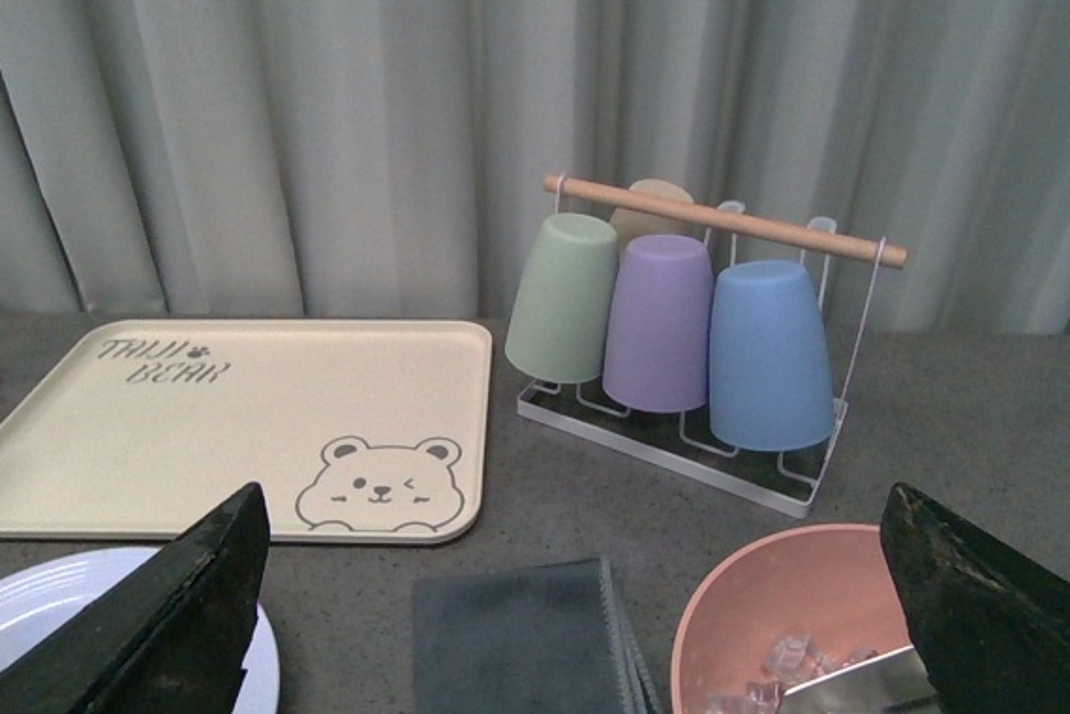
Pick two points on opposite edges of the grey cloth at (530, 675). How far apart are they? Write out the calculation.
True size: about 12.2 cm
Endpoints: (415, 689), (642, 662)
Size in the image = sqrt((642 - 415)^2 + (689 - 662)^2) = 229 px
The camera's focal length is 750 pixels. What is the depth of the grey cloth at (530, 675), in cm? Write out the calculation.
Distance from the camera = focal length * true size / size in the image = 750 * 12.2 / 229 = 40.0 cm
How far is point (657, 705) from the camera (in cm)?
37.9
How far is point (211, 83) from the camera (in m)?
0.622
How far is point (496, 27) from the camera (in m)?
0.631
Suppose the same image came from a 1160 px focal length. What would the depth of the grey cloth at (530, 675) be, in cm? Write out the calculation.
Distance from the camera = focal length * true size / size in the image = 1160 * 12.2 / 229 = 61.8 cm
